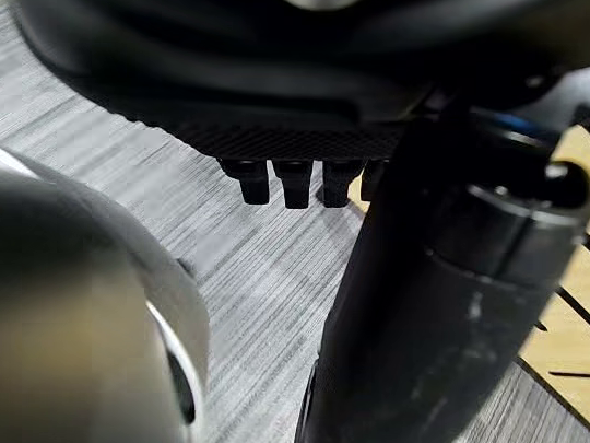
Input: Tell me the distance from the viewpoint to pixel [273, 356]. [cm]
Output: About 59.0 cm from the camera.
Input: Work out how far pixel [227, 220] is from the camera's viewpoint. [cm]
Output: 66.8 cm.
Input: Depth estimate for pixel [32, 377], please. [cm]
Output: Somewhere near 10.5 cm.
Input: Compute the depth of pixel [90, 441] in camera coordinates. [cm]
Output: It's roughly 11.6 cm from the lens.
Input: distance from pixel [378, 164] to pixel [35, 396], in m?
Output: Just about 0.129 m.
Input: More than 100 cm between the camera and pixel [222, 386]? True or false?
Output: false
